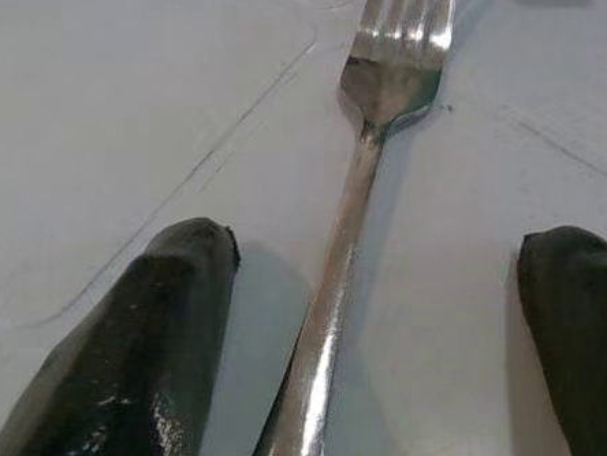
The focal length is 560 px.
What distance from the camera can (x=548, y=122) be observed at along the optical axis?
0.406 ft

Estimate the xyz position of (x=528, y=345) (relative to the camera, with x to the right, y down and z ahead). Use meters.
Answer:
(0.039, 0.020, 0.096)

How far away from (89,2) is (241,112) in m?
0.064

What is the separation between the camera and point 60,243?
0.110 m

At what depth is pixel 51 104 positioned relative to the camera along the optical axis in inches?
5.18

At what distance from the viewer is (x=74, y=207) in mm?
115

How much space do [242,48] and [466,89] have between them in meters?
0.057

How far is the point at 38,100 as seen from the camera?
13.3 centimetres

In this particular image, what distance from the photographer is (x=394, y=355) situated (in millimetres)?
95

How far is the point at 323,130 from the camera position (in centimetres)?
12.4

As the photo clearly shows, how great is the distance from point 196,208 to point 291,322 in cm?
3.2

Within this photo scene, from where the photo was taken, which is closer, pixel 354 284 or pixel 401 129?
pixel 354 284

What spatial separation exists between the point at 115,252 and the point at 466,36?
3.96 inches

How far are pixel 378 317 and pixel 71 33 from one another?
4.36 inches

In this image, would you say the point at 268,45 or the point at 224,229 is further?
the point at 268,45

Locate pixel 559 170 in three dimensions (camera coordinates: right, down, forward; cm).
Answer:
(5.5, -1.2, 11.6)

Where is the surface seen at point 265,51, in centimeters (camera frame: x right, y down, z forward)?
(-1.0, -4.5, 13.9)

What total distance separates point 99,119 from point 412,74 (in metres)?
0.074

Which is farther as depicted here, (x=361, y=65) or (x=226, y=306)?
(x=361, y=65)

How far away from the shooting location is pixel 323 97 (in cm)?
12.9

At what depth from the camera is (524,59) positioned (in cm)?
13.5
